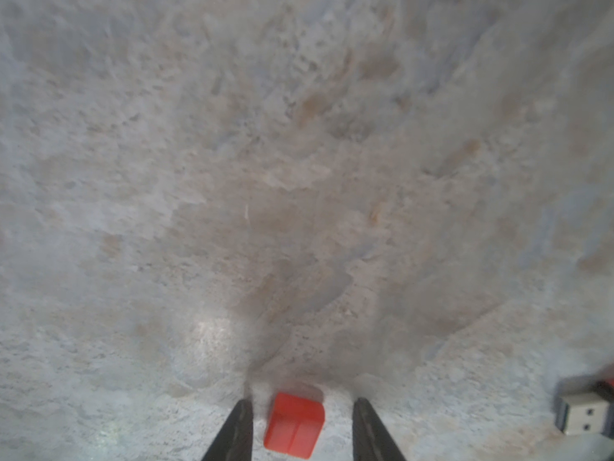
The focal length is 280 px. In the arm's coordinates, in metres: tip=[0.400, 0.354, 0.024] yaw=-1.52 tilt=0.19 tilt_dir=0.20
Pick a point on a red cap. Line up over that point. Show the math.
Red cap: at (294, 423)
Where the gripper would land: (304, 411)
Gap right in the image ~ -0.003 m
Gap up in the image ~ 0.000 m
Image right, in the arm's axes = (cos(yaw), sin(yaw)) = (cos(-1.52), sin(-1.52)) = (0.051, -0.999)
Image up, in the arm's axes = (-sin(yaw), cos(yaw)) = (0.999, 0.051)
Move = gap right * image right + gap up * image up = -0.003 * (0.051, -0.999) + 0.000 * (0.999, 0.051) = (0.000, 0.003) m
Goal = tip + move = (0.400, 0.354) + (0.000, 0.003) = (0.400, 0.357) m
Distance to move = sqrt(0.000**2 + 0.003**2) = 0.003 m
Already lined up (within 0.02 m)? 0.003 < 0.02, so yes
